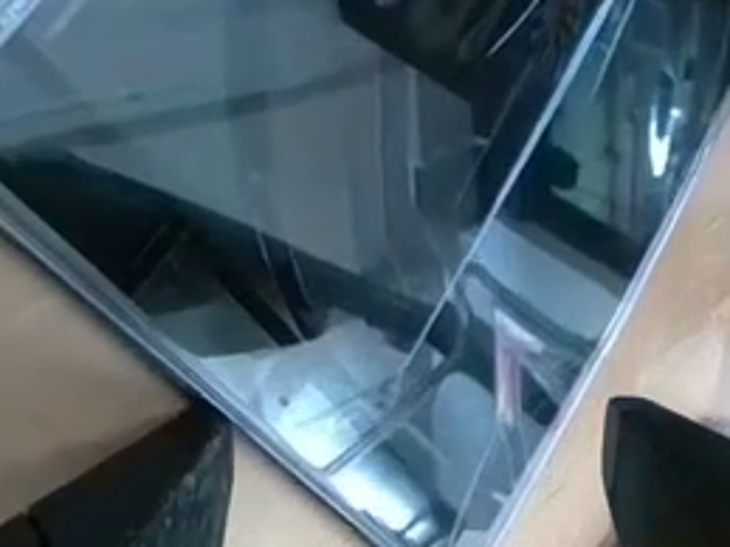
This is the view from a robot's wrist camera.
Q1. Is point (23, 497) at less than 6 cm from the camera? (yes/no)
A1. No

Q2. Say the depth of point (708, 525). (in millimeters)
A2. It's roughly 81 mm from the lens.

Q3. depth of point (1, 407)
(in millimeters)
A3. 78 mm or so.

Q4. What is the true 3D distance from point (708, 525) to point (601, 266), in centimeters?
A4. Estimated: 8.7 cm.

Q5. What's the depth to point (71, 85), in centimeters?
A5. 7.5 cm.

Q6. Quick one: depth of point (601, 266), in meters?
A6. Depth: 0.164 m.

